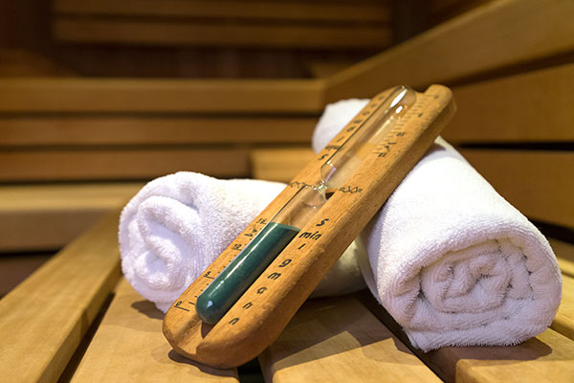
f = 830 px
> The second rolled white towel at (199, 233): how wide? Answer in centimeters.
roughly 11.2 cm
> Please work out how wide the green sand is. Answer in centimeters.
roughly 2.2 cm
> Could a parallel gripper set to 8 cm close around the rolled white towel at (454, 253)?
no
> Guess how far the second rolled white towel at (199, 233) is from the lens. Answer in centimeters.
roughly 65.5 cm
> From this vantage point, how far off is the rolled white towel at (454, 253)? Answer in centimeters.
roughly 58.9 cm
